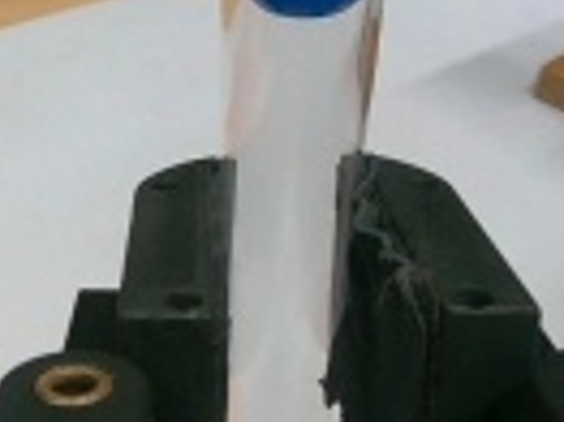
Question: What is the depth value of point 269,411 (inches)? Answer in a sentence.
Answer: It's 4 inches away.

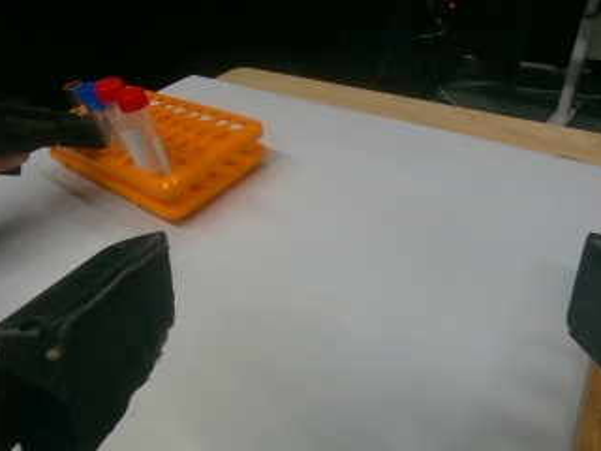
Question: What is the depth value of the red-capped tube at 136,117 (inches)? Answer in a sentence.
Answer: It's 12 inches away.

